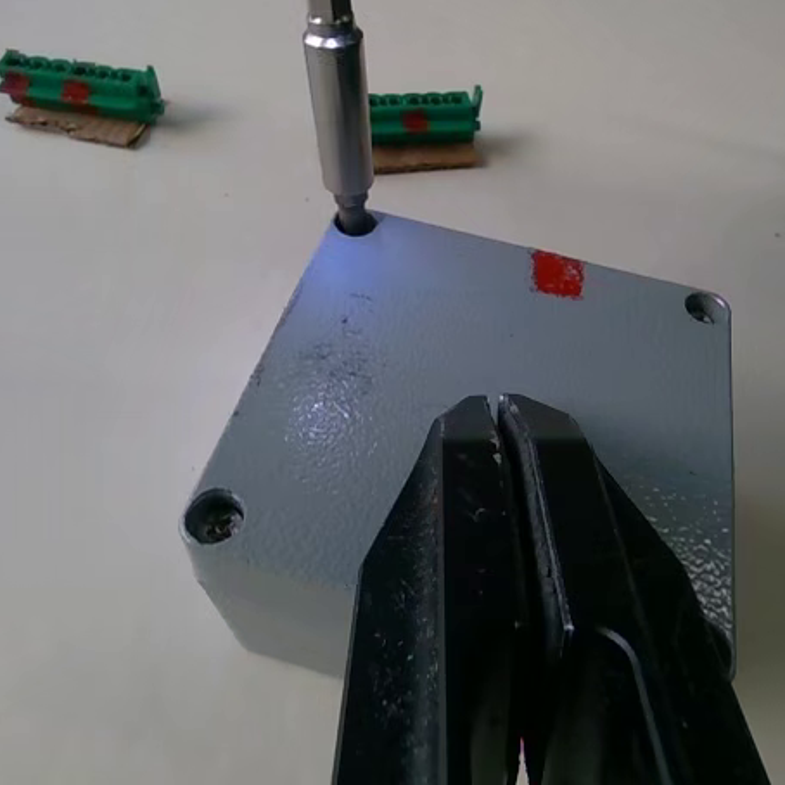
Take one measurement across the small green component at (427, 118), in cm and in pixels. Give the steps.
Real size ≈ 1.5 cm
Opposite edges: (425, 94), (429, 142)
Size in the image = √((429 − 425)² + (142 − 94)²) = 48 px
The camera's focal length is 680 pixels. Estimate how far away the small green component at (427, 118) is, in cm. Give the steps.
Depth = focal length × real size / size in the image = 680 × 1.5 / 48 = 21.2 cm
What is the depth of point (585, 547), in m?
0.066
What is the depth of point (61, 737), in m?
0.125
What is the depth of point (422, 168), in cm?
22.5
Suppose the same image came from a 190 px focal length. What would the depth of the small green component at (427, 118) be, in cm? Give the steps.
Depth = focal length × real size / size in the image = 190 × 1.5 / 48 = 5.9 cm
